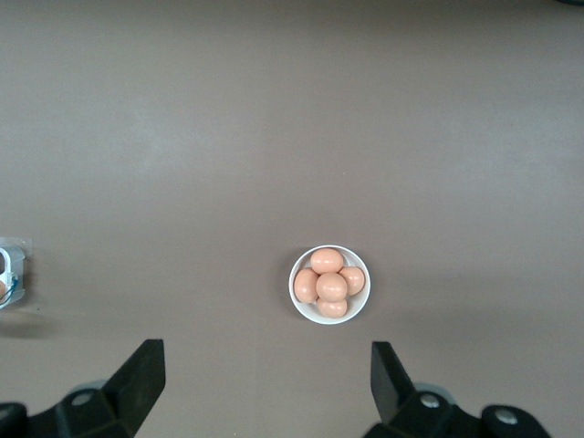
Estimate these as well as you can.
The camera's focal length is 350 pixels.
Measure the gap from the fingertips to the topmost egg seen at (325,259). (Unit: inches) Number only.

13.9

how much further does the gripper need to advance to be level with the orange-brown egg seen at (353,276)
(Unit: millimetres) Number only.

346

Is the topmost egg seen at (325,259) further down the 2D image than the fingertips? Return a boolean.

False

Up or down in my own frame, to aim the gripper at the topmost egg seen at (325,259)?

down

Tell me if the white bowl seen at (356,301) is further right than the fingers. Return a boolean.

True

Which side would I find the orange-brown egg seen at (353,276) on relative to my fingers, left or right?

right

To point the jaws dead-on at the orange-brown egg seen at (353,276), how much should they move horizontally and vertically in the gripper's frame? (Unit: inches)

right by 4.0 and down by 2.4

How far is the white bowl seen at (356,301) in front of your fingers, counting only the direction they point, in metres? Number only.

0.354

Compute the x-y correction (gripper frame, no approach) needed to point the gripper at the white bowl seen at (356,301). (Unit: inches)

right by 4.2 and down by 4.1

